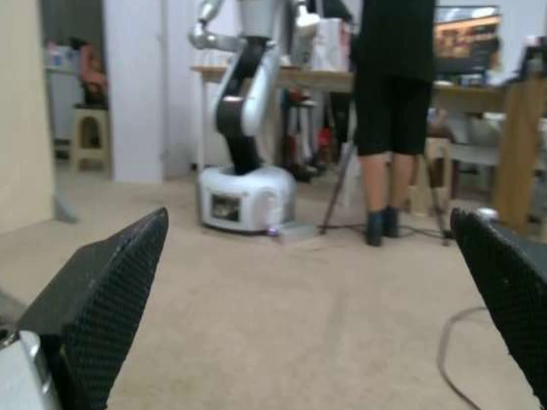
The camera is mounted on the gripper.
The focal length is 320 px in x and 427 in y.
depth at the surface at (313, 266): 49.1 inches
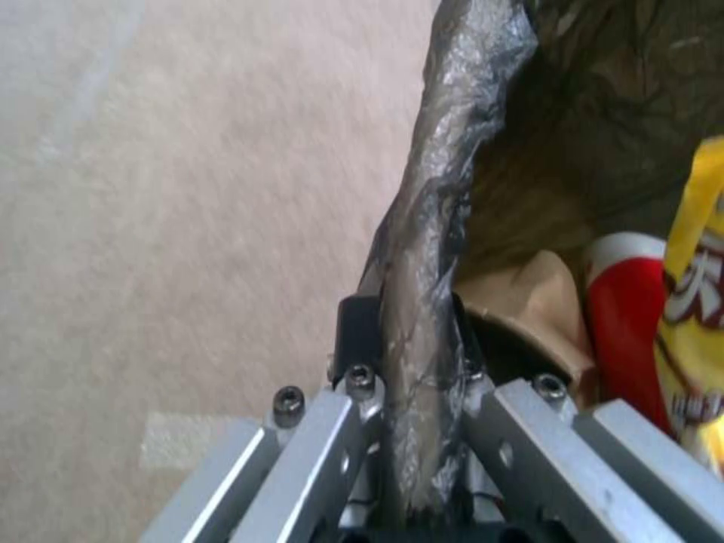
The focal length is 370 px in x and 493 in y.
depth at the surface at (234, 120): 24.3 inches
